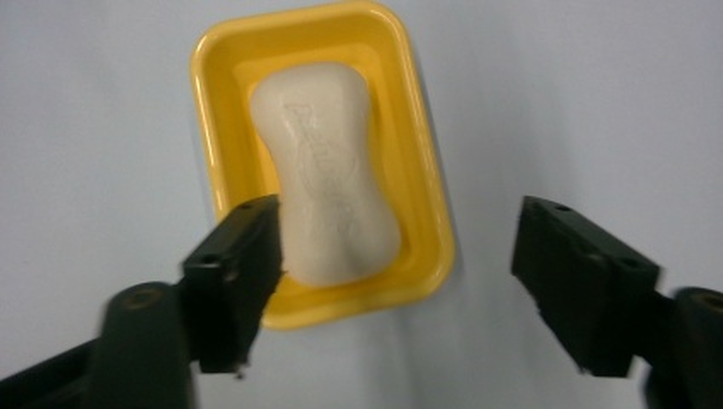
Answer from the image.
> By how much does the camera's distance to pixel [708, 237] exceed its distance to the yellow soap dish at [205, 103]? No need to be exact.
Around 0.05 m
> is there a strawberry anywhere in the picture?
no, there's no strawberry in view.
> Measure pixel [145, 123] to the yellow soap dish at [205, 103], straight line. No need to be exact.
Around 0.05 m
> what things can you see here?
a pale soap bar, a yellow dish, black gripper jaws, a plain light surface
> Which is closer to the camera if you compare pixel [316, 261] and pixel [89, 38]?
Pixel [316, 261]
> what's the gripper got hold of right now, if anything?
it isn't holding anything, its jaws are open.
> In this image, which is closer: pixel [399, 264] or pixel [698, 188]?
Pixel [399, 264]
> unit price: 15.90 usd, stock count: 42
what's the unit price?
the unit price is 15.90 usd.
